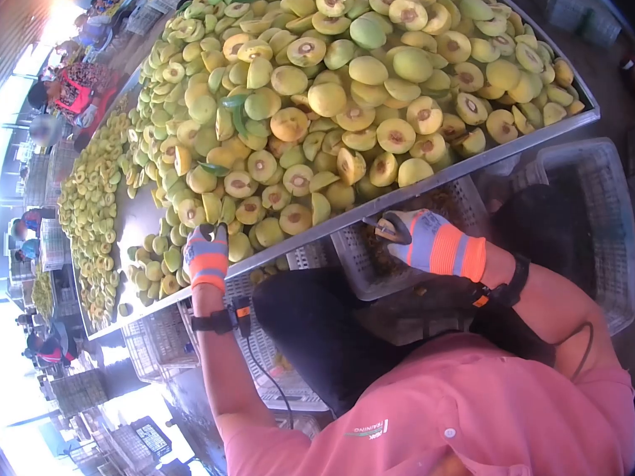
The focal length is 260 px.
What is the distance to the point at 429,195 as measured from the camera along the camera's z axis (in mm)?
740

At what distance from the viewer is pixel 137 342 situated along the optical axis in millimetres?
1170

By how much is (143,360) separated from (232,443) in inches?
53.54

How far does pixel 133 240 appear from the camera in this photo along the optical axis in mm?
756

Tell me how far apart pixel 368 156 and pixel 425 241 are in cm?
20.2

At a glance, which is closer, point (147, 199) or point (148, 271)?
point (148, 271)

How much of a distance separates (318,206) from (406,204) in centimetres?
43.8

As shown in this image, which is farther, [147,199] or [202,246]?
[147,199]

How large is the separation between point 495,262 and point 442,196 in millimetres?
515

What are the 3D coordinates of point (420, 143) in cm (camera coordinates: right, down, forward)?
(16.4, -15.2, 36.8)

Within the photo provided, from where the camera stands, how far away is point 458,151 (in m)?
0.367

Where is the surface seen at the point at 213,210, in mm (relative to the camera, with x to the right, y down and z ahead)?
(-201, -55, 467)

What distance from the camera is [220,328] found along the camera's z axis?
359 mm

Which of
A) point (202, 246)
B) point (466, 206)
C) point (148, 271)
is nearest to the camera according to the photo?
point (202, 246)

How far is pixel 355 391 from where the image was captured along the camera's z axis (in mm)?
404

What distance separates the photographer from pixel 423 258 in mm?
299

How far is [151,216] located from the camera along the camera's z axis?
0.722m

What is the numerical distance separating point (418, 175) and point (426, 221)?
3.08 inches

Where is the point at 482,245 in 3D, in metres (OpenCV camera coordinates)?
(0.202, 0.007, 0.269)

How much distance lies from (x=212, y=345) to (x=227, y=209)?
26.9 centimetres

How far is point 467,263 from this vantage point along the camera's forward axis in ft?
0.880

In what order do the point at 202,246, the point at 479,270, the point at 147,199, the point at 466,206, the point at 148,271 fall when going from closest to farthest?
the point at 479,270 → the point at 202,246 → the point at 466,206 → the point at 148,271 → the point at 147,199
